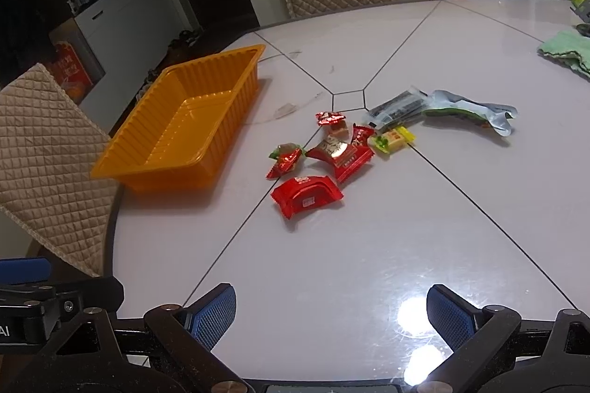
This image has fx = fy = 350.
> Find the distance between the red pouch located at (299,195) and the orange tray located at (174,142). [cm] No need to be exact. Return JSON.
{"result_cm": 29}
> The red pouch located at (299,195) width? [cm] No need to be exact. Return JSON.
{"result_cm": 4}
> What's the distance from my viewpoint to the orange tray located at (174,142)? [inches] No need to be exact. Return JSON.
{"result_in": 20}
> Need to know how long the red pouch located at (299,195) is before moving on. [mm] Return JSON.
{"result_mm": 61}
